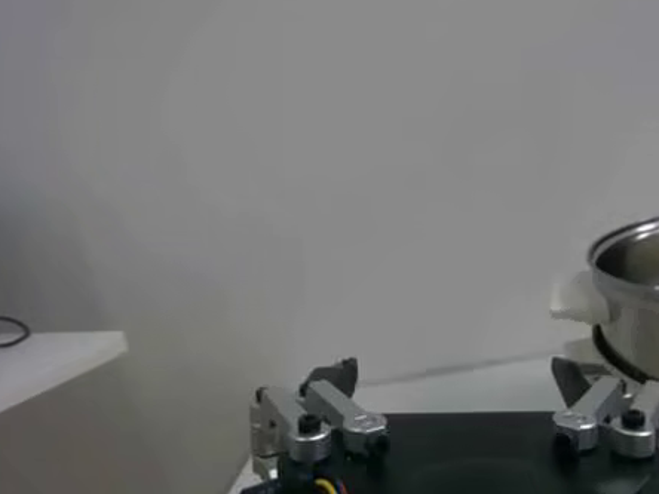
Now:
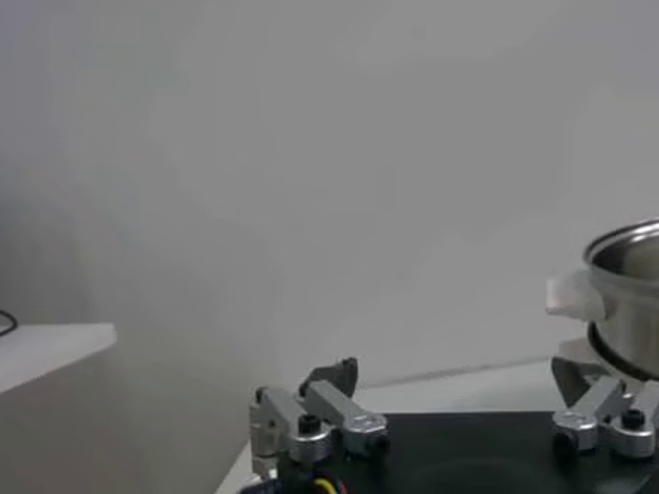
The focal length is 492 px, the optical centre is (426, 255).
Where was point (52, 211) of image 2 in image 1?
[58, 217]
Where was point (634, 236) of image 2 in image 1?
[638, 234]
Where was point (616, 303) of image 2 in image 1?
[620, 307]
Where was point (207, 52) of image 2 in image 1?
[205, 54]
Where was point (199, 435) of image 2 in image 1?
[210, 434]
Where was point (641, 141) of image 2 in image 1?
[645, 133]
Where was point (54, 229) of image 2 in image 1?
[60, 235]
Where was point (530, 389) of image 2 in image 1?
[536, 385]
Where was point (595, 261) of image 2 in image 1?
[599, 264]
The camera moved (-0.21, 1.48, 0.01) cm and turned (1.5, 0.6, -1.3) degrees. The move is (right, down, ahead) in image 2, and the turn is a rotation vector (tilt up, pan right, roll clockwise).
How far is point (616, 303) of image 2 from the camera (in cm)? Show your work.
Match in image 1: (620, 307)
Lens distortion: small
Without the rotation = (620, 307) rotated by (-1.5, -0.6, 1.3) degrees = (613, 324)
Disparity in y = 324 − 303 = 21 px
Pixels from centre = 324 − 255 = 69 px
Depth = (focal length × move down − pixels from centre × move ahead) ÷ disparity = (492 × 1.48 − 69 × 0.01) ÷ 21 = (728.16 − 0.69) ÷ 21 = 727.47 ÷ 21 = 34.6 cm
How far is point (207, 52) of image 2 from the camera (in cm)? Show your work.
Match in image 1: (205, 54)
Lens distortion: small
Without the rotation = (205, 54) rotated by (-1.5, -0.6, 1.3) degrees = (206, 63)
Disparity in y = 63 − 52 = 11 px
Pixels from centre = 63 − 255 = -192 px
Depth = (focal length × move down − pixels from centre × move ahead) ÷ disparity = (492 × 1.48 − (-192) × 0.01) ÷ 11 = (728.16 − (-1.92)) ÷ 11 = 730.08 ÷ 11 = 66.4 cm
